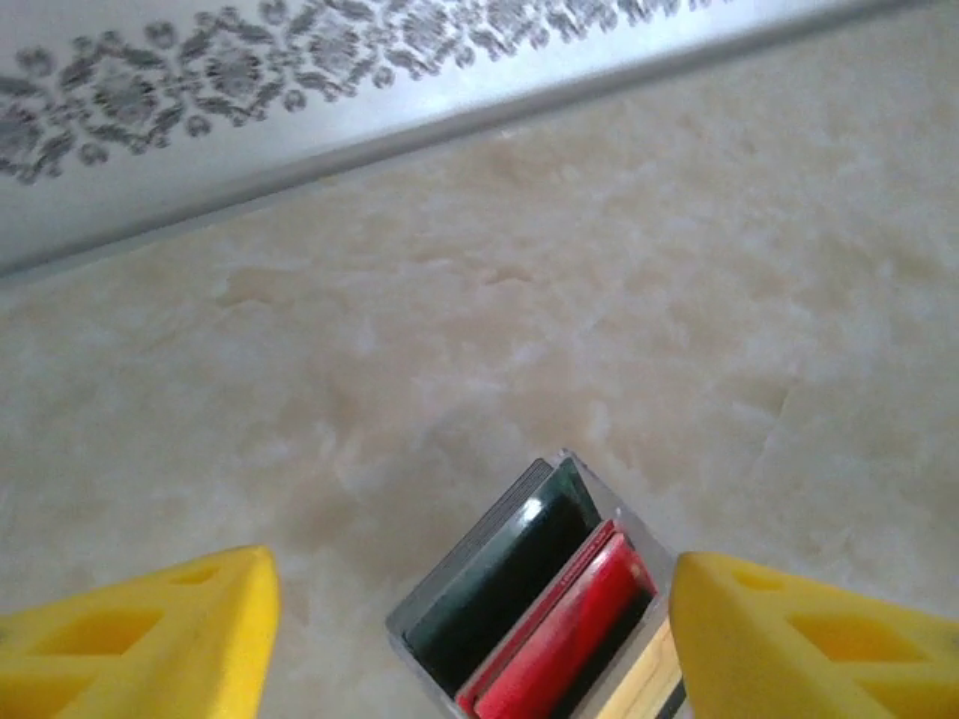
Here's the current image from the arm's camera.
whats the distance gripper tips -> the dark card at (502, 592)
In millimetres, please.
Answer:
139 millimetres
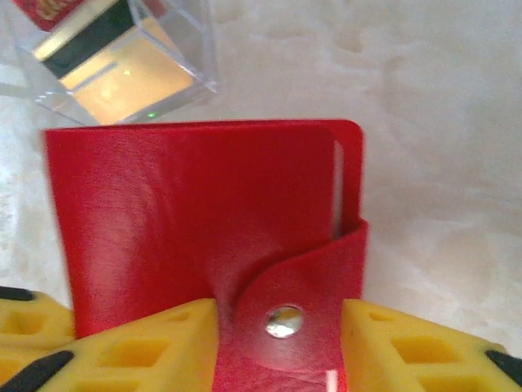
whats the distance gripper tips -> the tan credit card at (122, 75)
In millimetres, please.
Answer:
157 millimetres
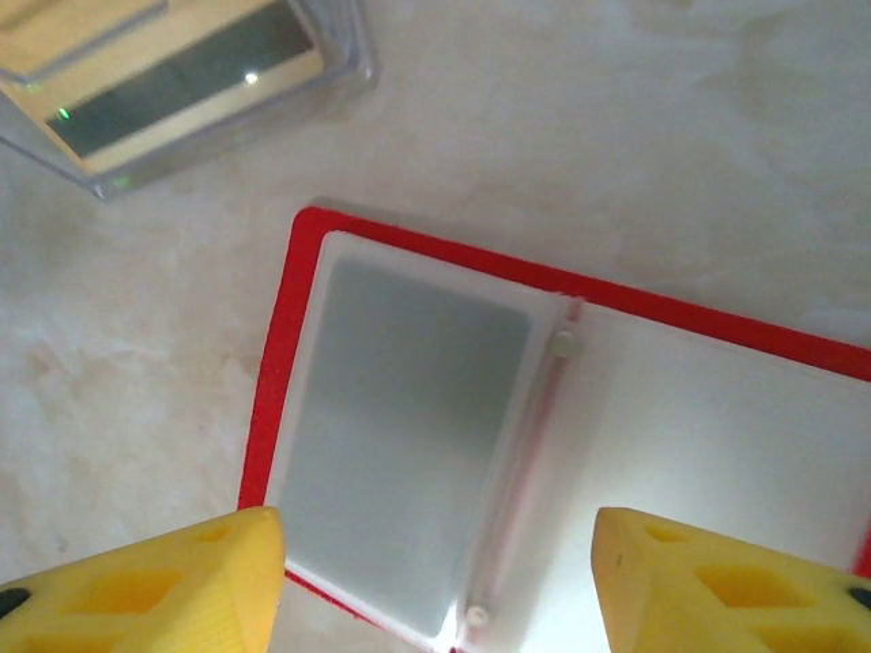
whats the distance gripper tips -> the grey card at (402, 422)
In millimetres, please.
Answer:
45 millimetres
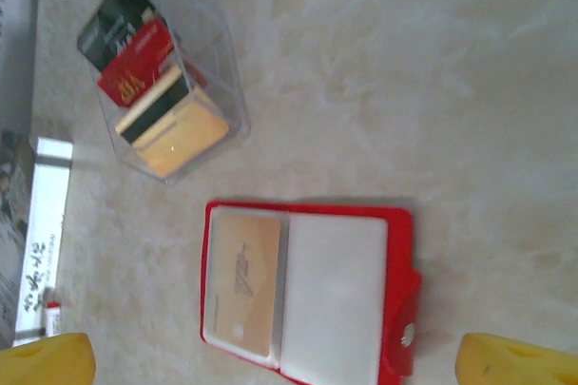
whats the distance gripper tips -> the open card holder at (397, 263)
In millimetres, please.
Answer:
111 millimetres
